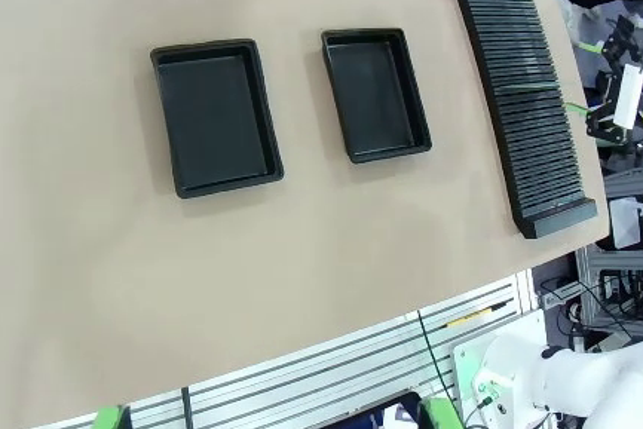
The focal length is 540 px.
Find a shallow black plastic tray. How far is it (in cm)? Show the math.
Position in the image: (380, 109)
Edges: (360, 30), (391, 156)
Span in the image = √((391 − 360)² + (156 − 30)²) = 130 px
Physical span ≈ 18.7 cm
Depth = focal length × physical span ÷ span in the image = 540 × 18.7 ÷ 130 = 77.7 cm
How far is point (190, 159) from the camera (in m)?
0.658
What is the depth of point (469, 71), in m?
0.810
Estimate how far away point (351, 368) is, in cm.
88.8
